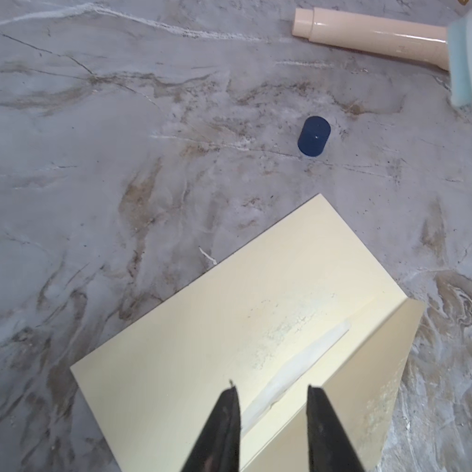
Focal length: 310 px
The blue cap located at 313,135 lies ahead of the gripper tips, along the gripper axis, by 8.8 in.
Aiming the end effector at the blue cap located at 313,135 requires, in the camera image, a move up.
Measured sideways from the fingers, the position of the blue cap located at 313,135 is 1.5 in to the right.
